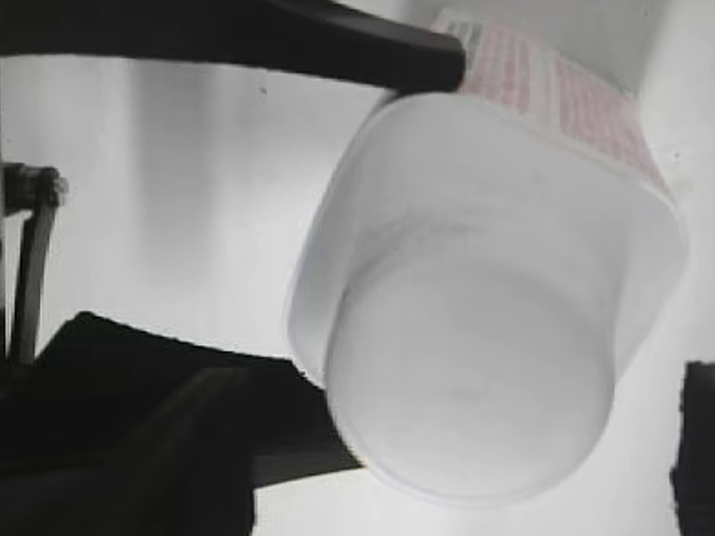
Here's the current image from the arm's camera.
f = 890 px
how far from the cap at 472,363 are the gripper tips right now 11 mm
